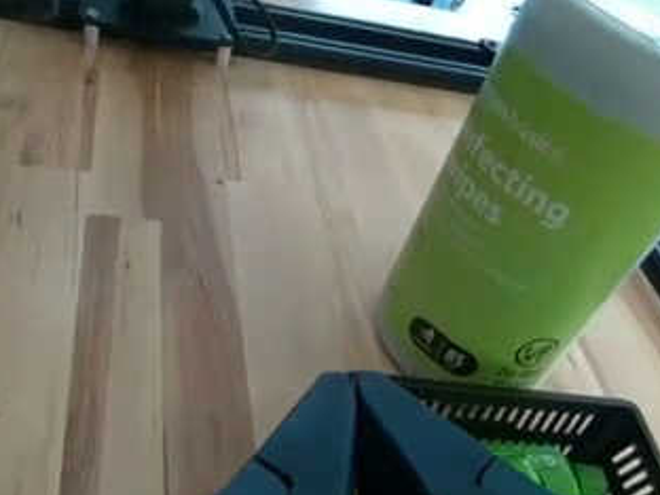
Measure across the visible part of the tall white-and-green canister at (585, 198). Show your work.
Physical size ≈ 9.6 cm
Endpoints: (460, 130), (658, 239)
Size in the image = sqrt((658 - 460)^2 + (239 - 130)^2) = 226 px
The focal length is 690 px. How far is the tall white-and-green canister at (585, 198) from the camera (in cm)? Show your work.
Depth = focal length * physical size / size in the image = 690 * 9.6 / 226 = 29.3 cm
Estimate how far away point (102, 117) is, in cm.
48.1
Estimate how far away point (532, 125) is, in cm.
27.6
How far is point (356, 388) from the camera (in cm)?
9.7
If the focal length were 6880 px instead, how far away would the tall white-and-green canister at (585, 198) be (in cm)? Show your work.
Depth = focal length * physical size / size in the image = 6880 * 9.6 / 226 = 292.2 cm
